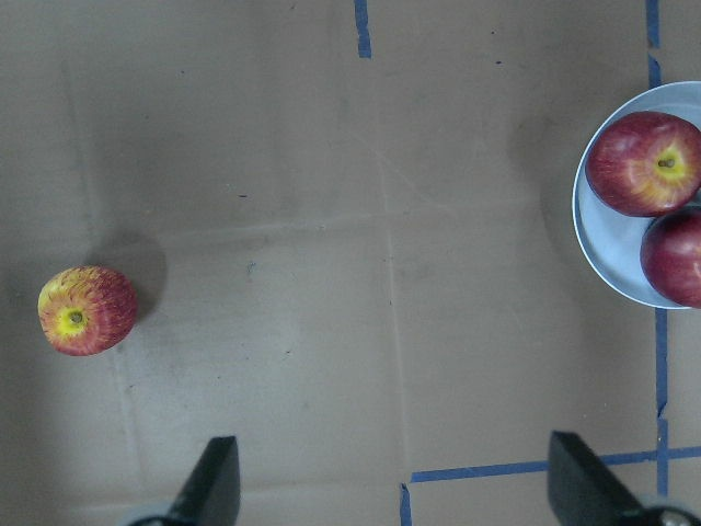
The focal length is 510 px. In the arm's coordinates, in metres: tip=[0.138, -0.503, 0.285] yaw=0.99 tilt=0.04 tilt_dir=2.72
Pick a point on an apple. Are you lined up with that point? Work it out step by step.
Apple: at (85, 301)
Spot straight below the gripper: (371, 309)
Gap right in the image: about -0.217 m
Gap up in the image: about 0.020 m
Image right, in the arm's axes = (cos(yaw), sin(yaw)) = (cos(0.99), sin(0.99)) = (0.549, 0.836)
Image up, in the arm's axes = (-sin(yaw), cos(yaw)) = (-0.836, 0.549)
Move = gap right * image right + gap up * image up = -0.217 * (0.549, 0.836) + 0.020 * (-0.836, 0.549) = (-0.136, -0.170) m
New position = tip + move = (0.138, -0.503) + (-0.136, -0.170) = (0.002, -0.673) m
Distance to move = sqrt((-0.136)^2 + (-0.170)^2) = 0.218 m
Lined up (within 0.02 m)? 0.218 >= 0.02, so no
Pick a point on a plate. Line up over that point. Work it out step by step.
Plate: at (609, 236)
Spot straight below the gripper: (371, 309)
Gap right in the image: about 0.202 m
Gap up in the image: about 0.060 m
Image right, in the arm's axes = (cos(yaw), sin(yaw)) = (cos(0.99), sin(0.99)) = (0.549, 0.836)
Image up, in the arm's axes = (-sin(yaw), cos(yaw)) = (-0.836, 0.549)
Move = gap right * image right + gap up * image up = 0.202 * (0.549, 0.836) + 0.060 * (-0.836, 0.549) = (0.061, 0.202) m
New position = tip + move = (0.138, -0.503) + (0.061, 0.202) = (0.199, -0.301) m
Distance to move = sqrt(0.061^2 + 0.202^2) = 0.211 m
Already lined up (within 0.02 m)? 0.211 >= 0.02, so no
